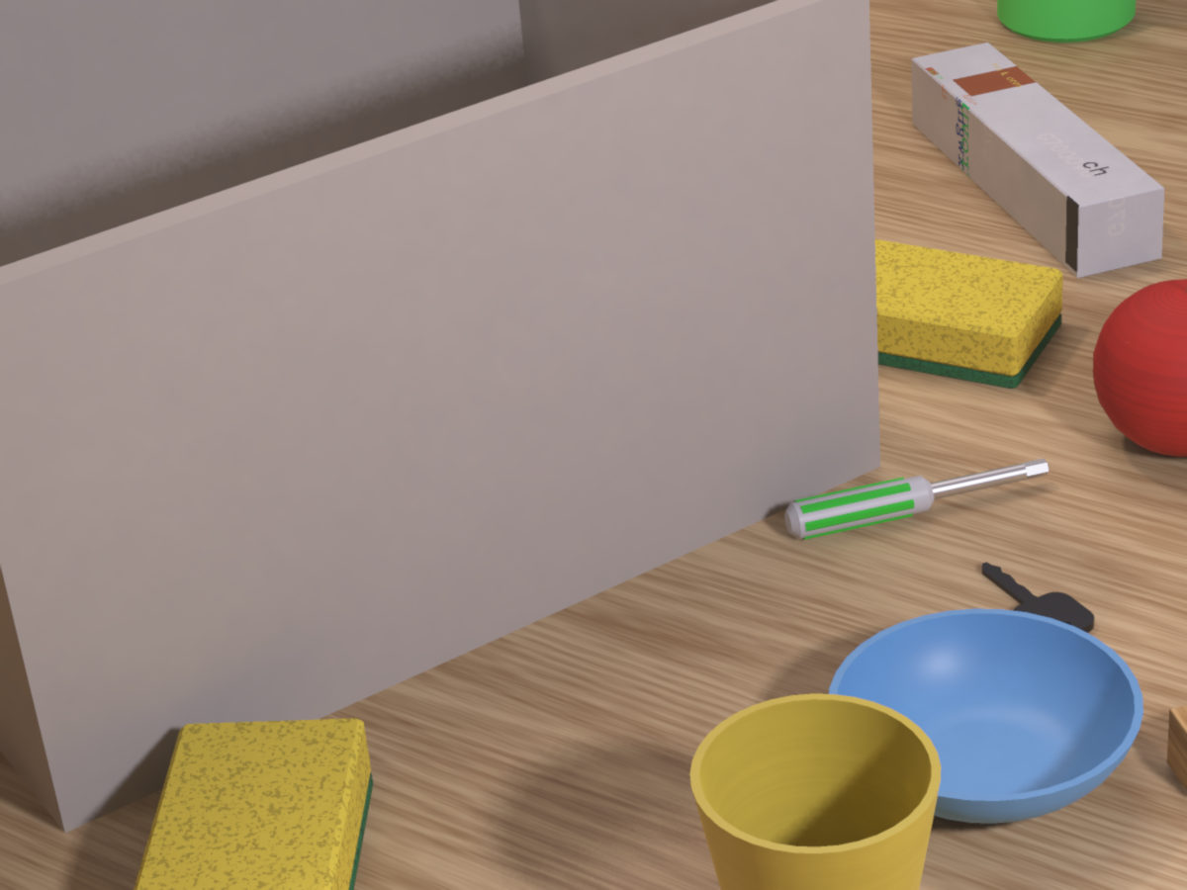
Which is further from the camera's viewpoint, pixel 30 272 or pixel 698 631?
pixel 698 631

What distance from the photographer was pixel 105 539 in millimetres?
911

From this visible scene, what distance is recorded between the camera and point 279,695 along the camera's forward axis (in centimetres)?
98.4

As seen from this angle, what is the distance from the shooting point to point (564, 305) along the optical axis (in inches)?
38.73

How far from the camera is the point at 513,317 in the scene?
97.3cm

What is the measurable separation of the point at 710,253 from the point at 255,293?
19.8cm

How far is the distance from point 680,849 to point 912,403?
31.0 centimetres

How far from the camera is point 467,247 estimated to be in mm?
947

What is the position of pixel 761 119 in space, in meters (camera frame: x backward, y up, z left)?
(-1.001, 0.125, -0.064)

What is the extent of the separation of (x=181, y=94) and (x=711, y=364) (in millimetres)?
276

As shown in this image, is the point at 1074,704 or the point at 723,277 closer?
the point at 1074,704

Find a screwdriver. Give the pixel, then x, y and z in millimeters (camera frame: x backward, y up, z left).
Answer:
(892, 499), at (-1074, -23, -123)

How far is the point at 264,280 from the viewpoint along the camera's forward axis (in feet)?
2.965

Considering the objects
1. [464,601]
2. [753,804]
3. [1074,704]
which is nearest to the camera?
[753,804]

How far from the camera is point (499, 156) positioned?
93.8 cm

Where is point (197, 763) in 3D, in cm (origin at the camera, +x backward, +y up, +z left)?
(-93.3, -11.4, 14.1)

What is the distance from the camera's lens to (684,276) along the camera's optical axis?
101.1 centimetres

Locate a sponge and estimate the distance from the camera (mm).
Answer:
(963,313), 1166 mm

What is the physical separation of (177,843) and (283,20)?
16.29 inches
